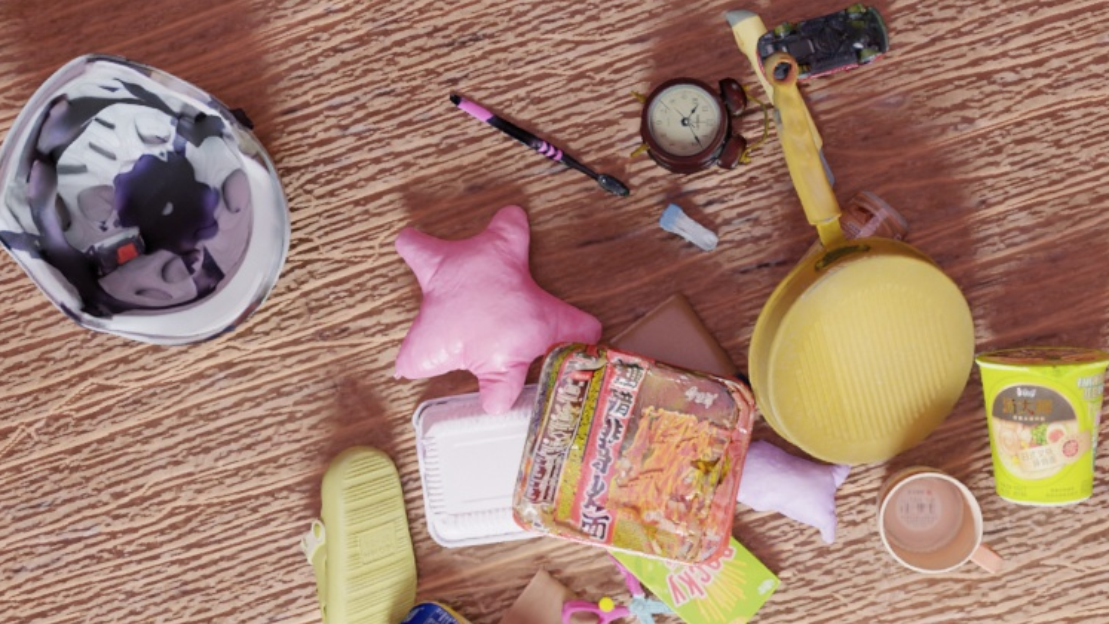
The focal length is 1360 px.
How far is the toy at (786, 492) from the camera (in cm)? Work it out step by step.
Opposite edges: (739, 487), (836, 517)
True span: about 9.1 cm
Apparent span = sqrt((836 - 739)^2 + (517 - 487)^2) = 102 px
Distance from the camera = focal length * true span / apparent span = 1360 * 9.1 / 102 = 121.3 cm
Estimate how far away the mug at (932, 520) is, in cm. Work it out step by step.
Opposite edges: (888, 481), (1002, 570)
True span: about 12.3 cm
Apparent span = sqrt((1002 - 888)^2 + (570 - 481)^2) = 145 px
Distance from the camera = focal length * true span / apparent span = 1360 * 12.3 / 145 = 115.4 cm
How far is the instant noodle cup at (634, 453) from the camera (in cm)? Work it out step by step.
Opposite edges: (527, 431), (741, 477)
True span: about 18.5 cm
Apparent span = sqrt((741 - 527)^2 + (477 - 431)^2) = 219 px
Distance from the camera = focal length * true span / apparent span = 1360 * 18.5 / 219 = 114.9 cm
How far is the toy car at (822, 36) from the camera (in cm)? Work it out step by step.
Opposite edges: (758, 57), (885, 24)
True span: about 11.5 cm
Apparent span = sqrt((885 - 758)^2 + (57 - 24)^2) = 131 px
Distance from the camera = focal length * true span / apparent span = 1360 * 11.5 / 131 = 119.4 cm
